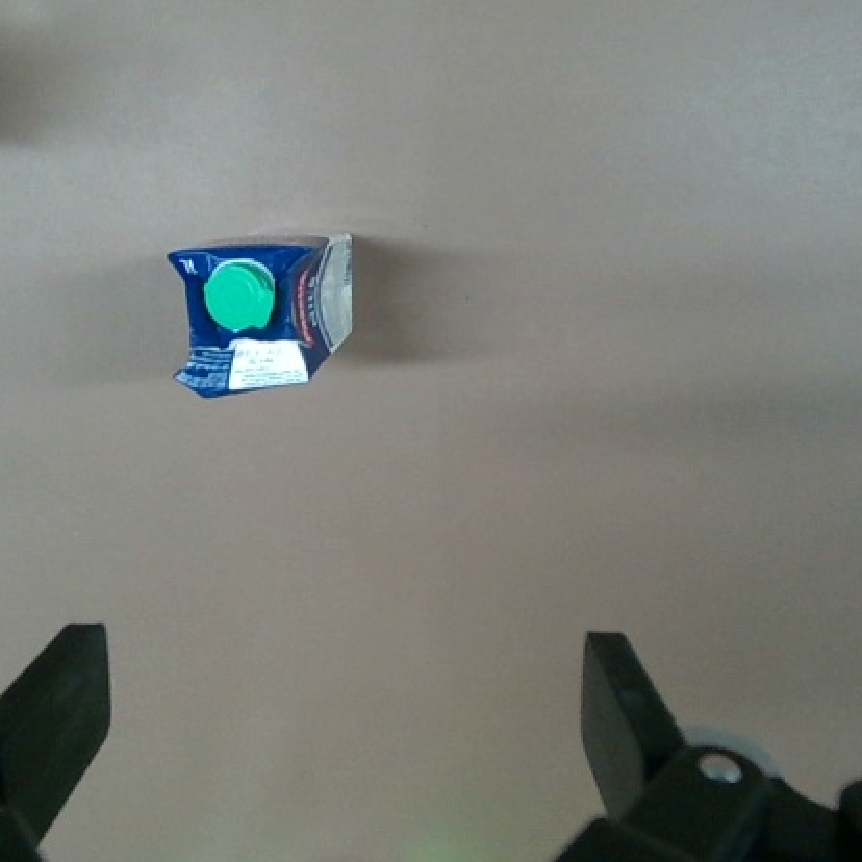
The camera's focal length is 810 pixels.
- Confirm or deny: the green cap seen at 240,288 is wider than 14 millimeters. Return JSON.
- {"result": true}
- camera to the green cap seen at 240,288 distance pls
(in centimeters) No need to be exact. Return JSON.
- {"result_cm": 38}
